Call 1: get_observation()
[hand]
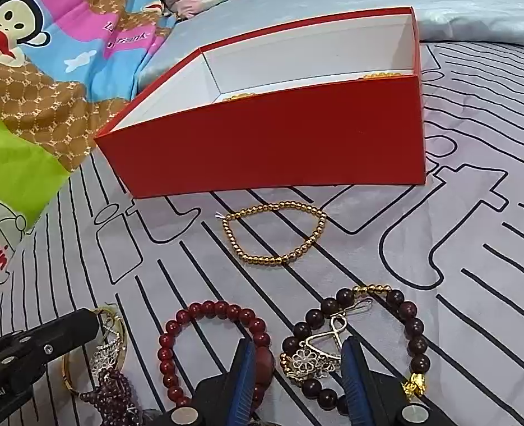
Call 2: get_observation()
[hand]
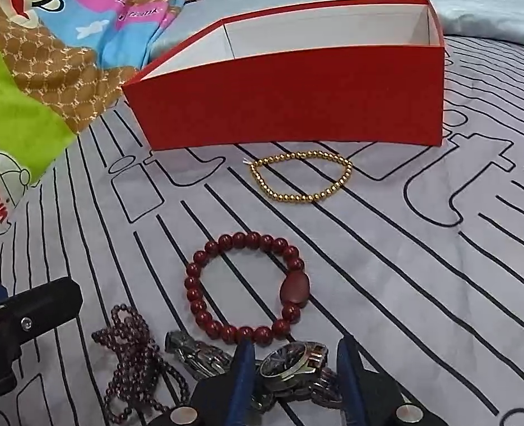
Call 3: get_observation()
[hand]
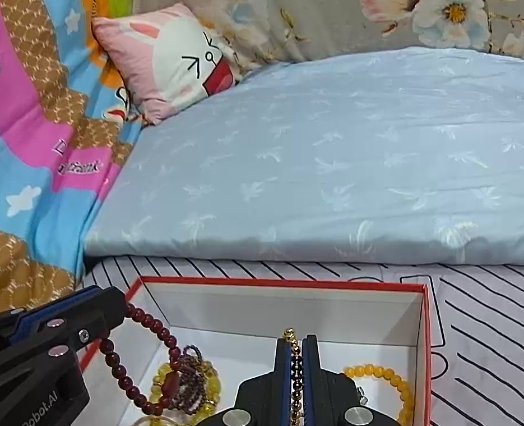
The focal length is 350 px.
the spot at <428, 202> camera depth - 31.4 centimetres.
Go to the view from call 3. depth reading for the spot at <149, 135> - 76.1 centimetres.
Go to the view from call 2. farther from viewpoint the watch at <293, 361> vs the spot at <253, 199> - The spot at <253, 199>.
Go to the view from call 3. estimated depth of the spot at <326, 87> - 74.9 centimetres.
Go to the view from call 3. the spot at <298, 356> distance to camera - 11.2 centimetres.
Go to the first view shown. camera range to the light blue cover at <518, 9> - 30.6 centimetres.
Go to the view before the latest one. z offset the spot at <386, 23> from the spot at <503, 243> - 16.6 centimetres.
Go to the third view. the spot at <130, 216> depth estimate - 44.3 centimetres.
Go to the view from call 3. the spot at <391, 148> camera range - 43.3 centimetres.
